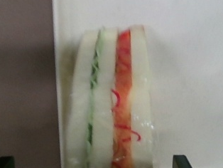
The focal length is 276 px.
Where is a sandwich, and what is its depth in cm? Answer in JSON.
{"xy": [112, 128], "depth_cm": 14.4}
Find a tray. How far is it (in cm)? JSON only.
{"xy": [222, 7], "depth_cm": 21.5}
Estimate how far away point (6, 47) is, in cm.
22.2
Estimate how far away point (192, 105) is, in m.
0.23
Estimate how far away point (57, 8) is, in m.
0.21
